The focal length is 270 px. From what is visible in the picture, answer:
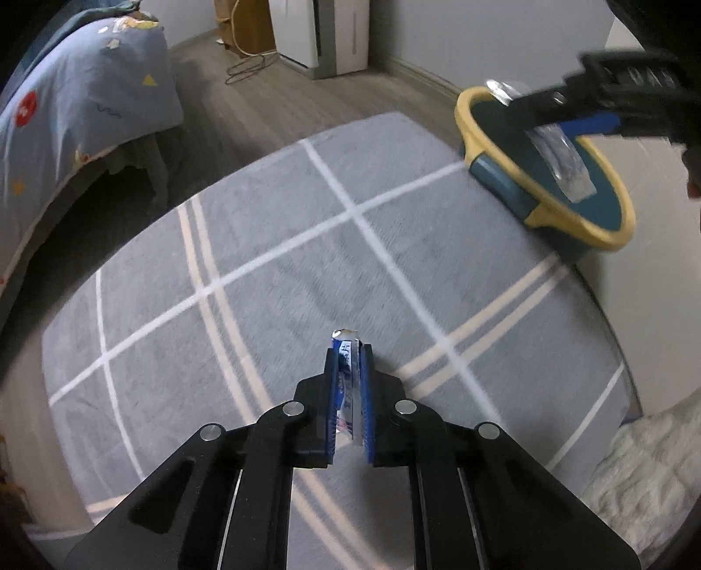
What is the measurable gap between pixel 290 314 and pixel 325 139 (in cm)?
17.5

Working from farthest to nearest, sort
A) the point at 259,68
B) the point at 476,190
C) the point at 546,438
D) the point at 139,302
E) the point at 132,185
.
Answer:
1. the point at 259,68
2. the point at 132,185
3. the point at 476,190
4. the point at 139,302
5. the point at 546,438

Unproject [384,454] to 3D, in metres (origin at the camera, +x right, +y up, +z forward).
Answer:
(0.009, -0.045, 0.064)

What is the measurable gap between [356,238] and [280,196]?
7.5cm

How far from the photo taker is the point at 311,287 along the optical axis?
0.179 meters

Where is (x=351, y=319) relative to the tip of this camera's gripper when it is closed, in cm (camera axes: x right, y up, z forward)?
(0.1, 1.6, 4.0)

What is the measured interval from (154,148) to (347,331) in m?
0.619

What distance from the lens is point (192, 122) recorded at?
0.657 meters

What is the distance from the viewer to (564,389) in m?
0.144

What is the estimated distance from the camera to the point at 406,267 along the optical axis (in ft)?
0.601

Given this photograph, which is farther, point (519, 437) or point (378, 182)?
point (378, 182)

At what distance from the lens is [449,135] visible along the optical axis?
23.52 inches

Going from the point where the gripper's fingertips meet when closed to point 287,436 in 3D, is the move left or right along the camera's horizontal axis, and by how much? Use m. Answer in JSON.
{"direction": "left", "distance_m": 0.018}

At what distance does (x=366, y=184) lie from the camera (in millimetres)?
211

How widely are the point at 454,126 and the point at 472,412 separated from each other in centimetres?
74.5

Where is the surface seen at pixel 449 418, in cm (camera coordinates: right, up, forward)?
(6.1, -7.9, 14.5)

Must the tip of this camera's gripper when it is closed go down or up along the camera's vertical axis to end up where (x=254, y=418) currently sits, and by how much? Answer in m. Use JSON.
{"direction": "down", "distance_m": 0.045}

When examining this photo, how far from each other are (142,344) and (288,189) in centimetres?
17.5

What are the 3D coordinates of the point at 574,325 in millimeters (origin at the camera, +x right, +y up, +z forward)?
(180, -29, 160)

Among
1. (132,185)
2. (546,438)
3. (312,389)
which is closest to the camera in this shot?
(312,389)

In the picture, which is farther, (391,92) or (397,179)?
(391,92)

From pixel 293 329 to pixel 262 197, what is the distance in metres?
0.116

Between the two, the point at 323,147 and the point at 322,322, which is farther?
the point at 323,147

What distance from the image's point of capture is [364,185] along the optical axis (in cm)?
21.1

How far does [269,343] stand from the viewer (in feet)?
0.541

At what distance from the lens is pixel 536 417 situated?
139mm

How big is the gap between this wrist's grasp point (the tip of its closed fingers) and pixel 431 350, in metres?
0.060
